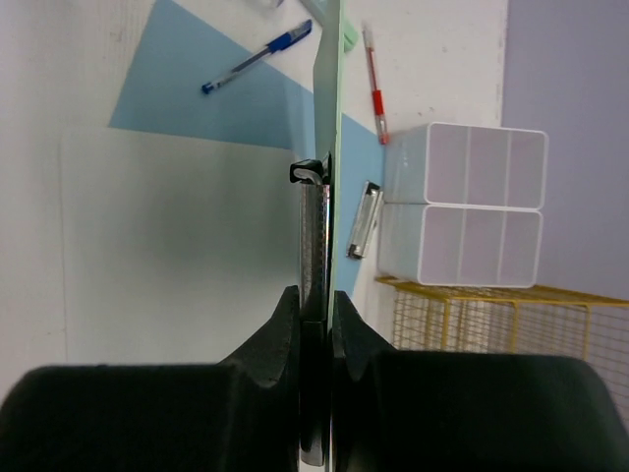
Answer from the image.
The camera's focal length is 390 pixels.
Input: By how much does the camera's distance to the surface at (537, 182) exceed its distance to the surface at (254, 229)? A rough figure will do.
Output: 81 mm
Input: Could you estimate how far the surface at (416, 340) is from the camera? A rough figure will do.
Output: 559 mm
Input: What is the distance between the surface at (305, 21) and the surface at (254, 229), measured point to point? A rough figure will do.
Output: 231 mm
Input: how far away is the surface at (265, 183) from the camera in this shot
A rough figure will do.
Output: 402 mm
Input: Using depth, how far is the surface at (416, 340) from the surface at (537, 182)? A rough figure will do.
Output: 267 mm
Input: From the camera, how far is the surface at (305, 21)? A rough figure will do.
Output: 412 mm
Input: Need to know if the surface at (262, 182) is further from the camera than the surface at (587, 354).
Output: No
